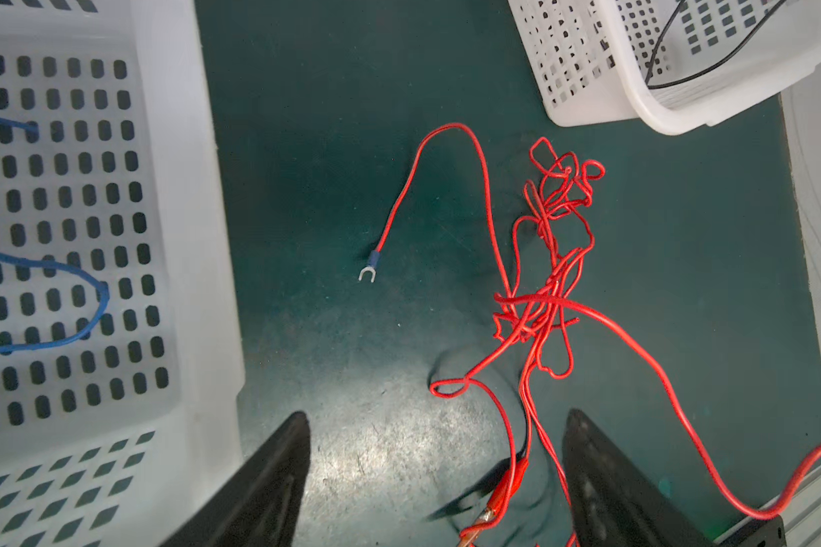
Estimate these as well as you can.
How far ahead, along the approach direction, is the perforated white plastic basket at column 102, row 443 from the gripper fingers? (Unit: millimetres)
44 millimeters
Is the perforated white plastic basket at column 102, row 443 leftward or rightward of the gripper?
left
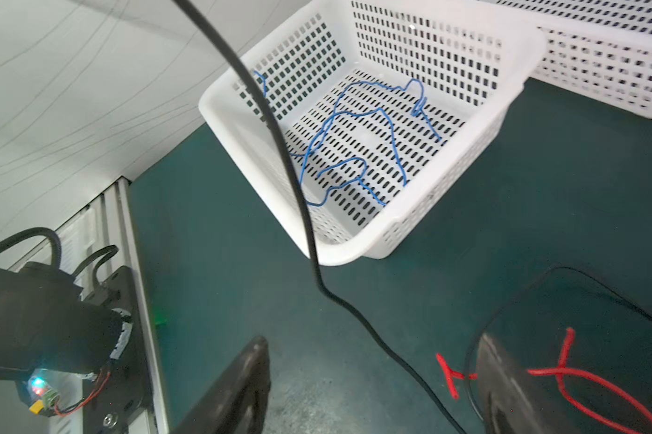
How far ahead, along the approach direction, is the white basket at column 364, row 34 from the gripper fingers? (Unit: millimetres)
443 millimeters
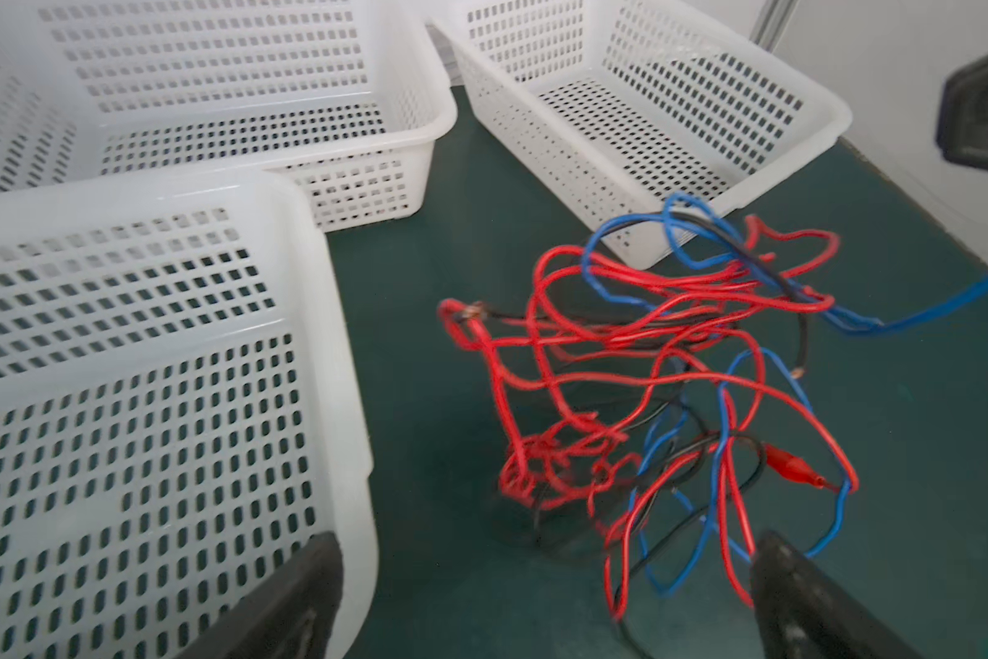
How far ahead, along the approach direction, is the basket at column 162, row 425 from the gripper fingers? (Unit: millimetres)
156 millimeters
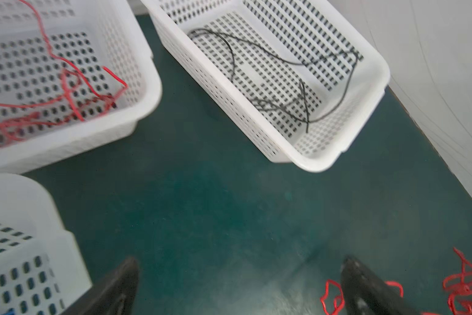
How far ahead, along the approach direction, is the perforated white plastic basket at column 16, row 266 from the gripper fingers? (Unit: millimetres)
78 millimeters
